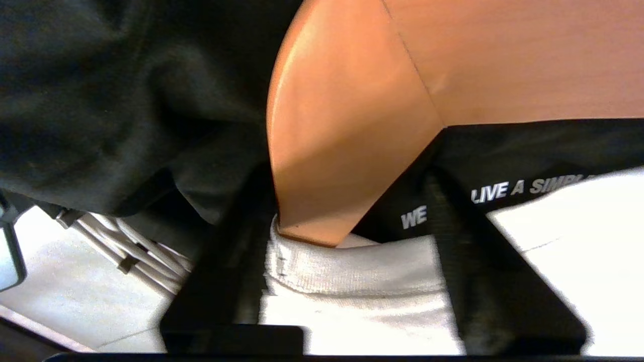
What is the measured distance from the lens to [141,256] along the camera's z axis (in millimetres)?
154
